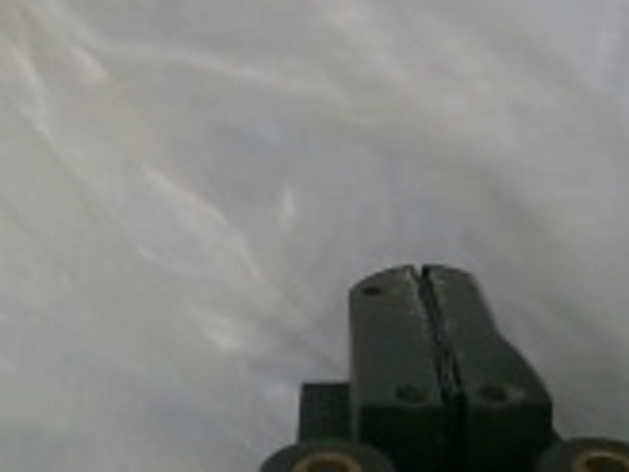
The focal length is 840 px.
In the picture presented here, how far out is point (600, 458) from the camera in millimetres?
74

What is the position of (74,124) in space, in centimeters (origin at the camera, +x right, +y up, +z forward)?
(-3.7, 1.7, 13.3)

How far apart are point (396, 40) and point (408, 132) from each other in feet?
0.082

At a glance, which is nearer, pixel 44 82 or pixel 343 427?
pixel 343 427

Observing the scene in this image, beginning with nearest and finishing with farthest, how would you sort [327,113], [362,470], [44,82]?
1. [362,470]
2. [327,113]
3. [44,82]

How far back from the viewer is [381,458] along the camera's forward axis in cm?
7.4

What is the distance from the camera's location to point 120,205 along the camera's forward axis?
4.41 inches

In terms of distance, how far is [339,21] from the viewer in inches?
4.94

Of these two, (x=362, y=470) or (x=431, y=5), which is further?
(x=431, y=5)

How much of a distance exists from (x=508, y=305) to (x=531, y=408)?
30mm

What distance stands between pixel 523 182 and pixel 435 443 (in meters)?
0.035

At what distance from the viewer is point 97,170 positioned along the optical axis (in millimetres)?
120

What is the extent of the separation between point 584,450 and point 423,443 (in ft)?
0.050

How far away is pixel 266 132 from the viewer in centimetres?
10.9

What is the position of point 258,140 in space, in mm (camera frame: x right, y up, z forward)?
(-7, 12, 108)

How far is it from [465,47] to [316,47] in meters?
0.022

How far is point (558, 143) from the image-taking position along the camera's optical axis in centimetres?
10.7

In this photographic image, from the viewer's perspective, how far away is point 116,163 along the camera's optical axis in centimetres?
11.6

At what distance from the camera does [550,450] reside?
0.075 m

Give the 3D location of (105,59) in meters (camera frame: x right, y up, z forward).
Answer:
(-0.031, 0.026, 0.132)

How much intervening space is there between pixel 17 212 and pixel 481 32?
0.241ft

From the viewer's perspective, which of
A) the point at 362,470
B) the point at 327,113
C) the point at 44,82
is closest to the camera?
the point at 362,470
